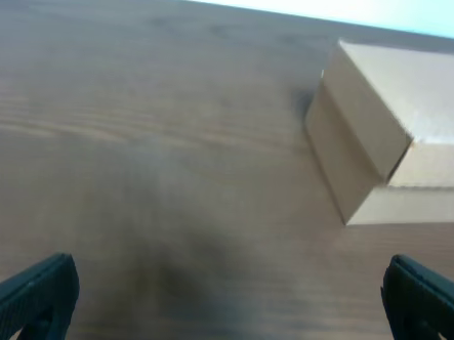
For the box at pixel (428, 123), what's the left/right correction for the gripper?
0.136 metres to the right
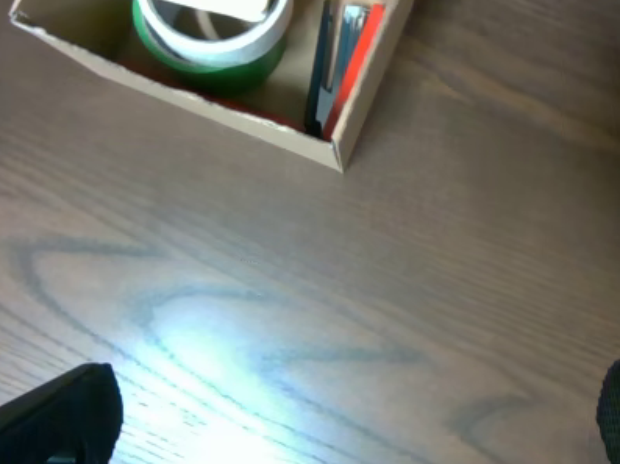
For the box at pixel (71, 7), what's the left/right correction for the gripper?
0.174 metres to the left
